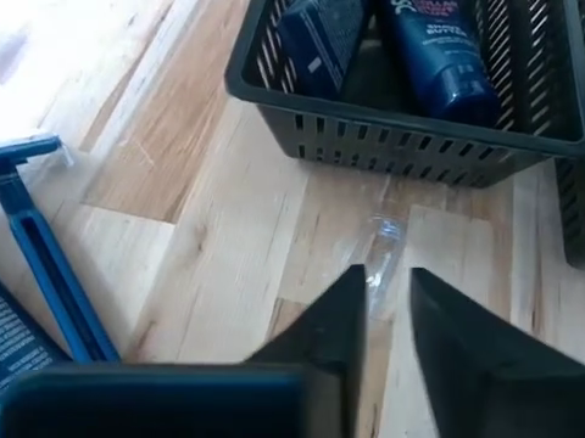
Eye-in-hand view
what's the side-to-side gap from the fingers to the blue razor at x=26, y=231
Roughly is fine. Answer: left by 0.12 metres
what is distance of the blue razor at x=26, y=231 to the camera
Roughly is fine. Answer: about 0.14 metres
